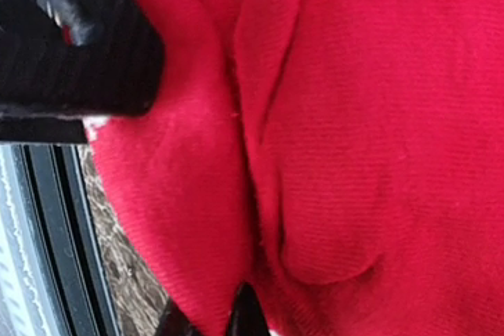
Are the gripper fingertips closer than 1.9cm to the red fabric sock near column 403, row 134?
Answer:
No
